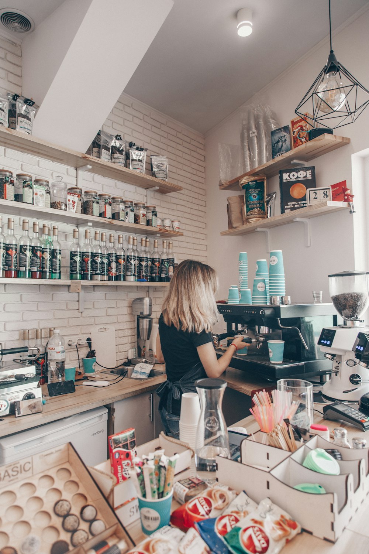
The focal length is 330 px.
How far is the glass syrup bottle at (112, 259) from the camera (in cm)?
259.2
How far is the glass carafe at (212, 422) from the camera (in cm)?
93.8
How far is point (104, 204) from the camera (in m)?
2.570
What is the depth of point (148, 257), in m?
2.953
